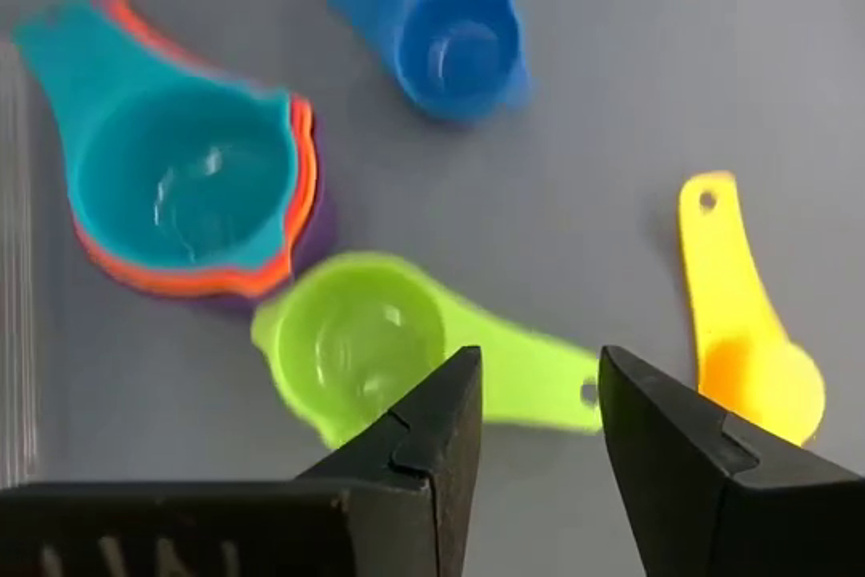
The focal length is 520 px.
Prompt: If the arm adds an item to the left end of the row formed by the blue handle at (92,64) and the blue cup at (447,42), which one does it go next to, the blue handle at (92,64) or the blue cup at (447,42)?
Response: the blue handle

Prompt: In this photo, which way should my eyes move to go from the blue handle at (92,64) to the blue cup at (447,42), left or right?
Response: right

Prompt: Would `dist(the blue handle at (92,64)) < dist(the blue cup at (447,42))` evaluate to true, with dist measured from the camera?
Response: yes

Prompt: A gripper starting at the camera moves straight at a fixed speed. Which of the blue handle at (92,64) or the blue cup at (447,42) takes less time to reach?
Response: the blue handle

